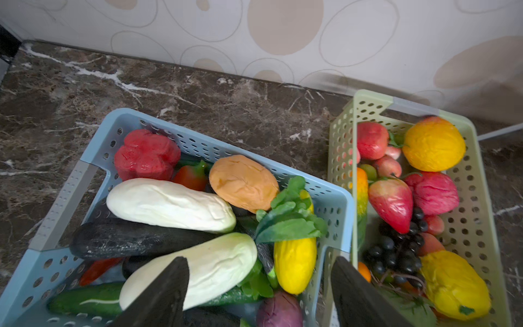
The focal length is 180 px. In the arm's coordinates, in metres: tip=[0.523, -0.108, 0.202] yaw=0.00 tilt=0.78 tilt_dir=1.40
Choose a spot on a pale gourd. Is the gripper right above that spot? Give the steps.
Pale gourd: at (209, 263)
Going straight down, the gripper lands at: (240, 247)
Offset right in the picture ≈ -0.031 m
Offset up in the picture ≈ -0.013 m
Picture right, in the arm's axes = (cos(yaw), sin(yaw)) = (cos(0.00), sin(0.00)) = (1.000, 0.000)
Picture up, in the arm's axes = (-sin(yaw), cos(yaw)) = (0.000, 1.000)
Move = offset right * picture right + offset up * picture up = -0.031 * (1.000, 0.000) + (-0.013) * (0.000, 1.000) = (-0.031, -0.013) m
Target = tip + move = (0.523, -0.108) + (-0.031, -0.013) = (0.492, -0.121) m
Distance to move = sqrt((-0.031)^2 + (-0.013)^2) = 0.034 m
Lined up (within 0.02 m)? 0.034 >= 0.02, so no
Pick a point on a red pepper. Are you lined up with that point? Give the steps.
Red pepper: at (147, 154)
Going straight down, the gripper lands at: (240, 247)
Offset right in the picture ≈ -0.100 m
Offset up in the picture ≈ 0.087 m
Picture right, in the arm's axes = (cos(yaw), sin(yaw)) = (cos(0.00), sin(0.00)) = (1.000, 0.000)
Picture up, in the arm's axes = (-sin(yaw), cos(yaw)) = (0.000, 1.000)
Move = offset right * picture right + offset up * picture up = -0.100 * (1.000, 0.000) + 0.087 * (0.000, 1.000) = (-0.100, 0.087) m
Target = tip + move = (0.523, -0.108) + (-0.100, 0.087) = (0.423, -0.021) m
Distance to move = sqrt((-0.100)^2 + 0.087^2) = 0.133 m
Lined up (within 0.02 m)? 0.133 >= 0.02, so no
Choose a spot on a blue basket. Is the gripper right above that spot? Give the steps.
Blue basket: at (71, 184)
Going straight down, the gripper lands at: (240, 247)
Offset right in the picture ≈ -0.165 m
Offset up in the picture ≈ 0.056 m
Picture right, in the arm's axes = (cos(yaw), sin(yaw)) = (cos(0.00), sin(0.00)) = (1.000, 0.000)
Picture up, in the arm's axes = (-sin(yaw), cos(yaw)) = (0.000, 1.000)
Move = offset right * picture right + offset up * picture up = -0.165 * (1.000, 0.000) + 0.056 * (0.000, 1.000) = (-0.165, 0.056) m
Target = tip + move = (0.523, -0.108) + (-0.165, 0.056) = (0.358, -0.052) m
Distance to move = sqrt((-0.165)^2 + 0.056^2) = 0.174 m
Lined up (within 0.02 m)? 0.174 >= 0.02, so no
